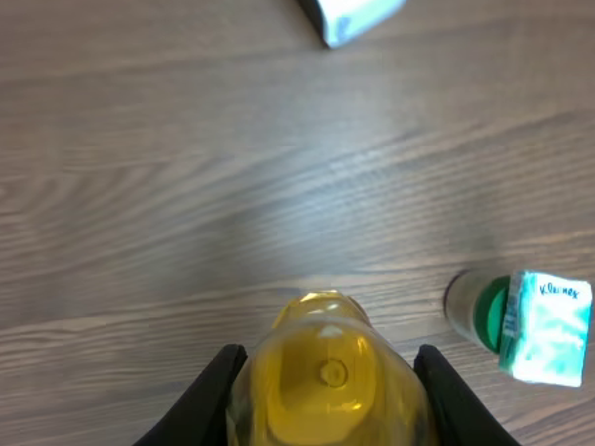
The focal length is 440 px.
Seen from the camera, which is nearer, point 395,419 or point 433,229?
point 395,419

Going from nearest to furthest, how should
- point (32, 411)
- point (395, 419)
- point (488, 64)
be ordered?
point (395, 419)
point (32, 411)
point (488, 64)

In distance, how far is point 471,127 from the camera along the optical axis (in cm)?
41.1

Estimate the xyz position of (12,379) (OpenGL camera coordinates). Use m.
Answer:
(-0.242, -0.134, -0.383)

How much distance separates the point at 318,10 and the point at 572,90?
270mm

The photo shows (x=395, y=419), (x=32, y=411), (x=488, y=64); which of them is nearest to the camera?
(x=395, y=419)

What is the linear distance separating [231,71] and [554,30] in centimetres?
32.4

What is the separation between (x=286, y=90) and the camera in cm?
40.1

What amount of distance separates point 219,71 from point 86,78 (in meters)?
0.12

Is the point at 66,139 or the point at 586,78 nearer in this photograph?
the point at 66,139

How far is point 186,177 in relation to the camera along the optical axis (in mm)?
395

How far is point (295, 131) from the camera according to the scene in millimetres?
401

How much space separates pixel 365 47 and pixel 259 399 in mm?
393

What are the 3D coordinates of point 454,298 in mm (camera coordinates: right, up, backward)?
(143, -68, -389)

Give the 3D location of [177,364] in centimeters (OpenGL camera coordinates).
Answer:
(-10.5, -12.5, -39.2)

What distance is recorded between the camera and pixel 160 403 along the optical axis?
390mm

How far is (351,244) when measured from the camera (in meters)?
0.40

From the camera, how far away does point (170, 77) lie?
15.57 inches

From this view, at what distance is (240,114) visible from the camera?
15.68 inches

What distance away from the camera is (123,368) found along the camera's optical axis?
389 millimetres

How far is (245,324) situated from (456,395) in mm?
342

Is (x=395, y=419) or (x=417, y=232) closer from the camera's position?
(x=395, y=419)

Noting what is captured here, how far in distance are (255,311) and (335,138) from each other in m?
0.17
